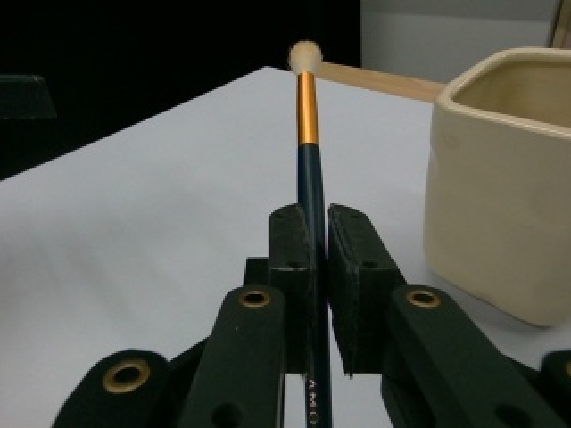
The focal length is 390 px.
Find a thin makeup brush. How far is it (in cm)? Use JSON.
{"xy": [304, 52], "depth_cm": 13.4}
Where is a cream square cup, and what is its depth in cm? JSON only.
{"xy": [545, 156], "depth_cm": 13.8}
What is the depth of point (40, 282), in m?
0.280
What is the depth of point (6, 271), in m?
0.297
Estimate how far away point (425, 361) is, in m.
0.055
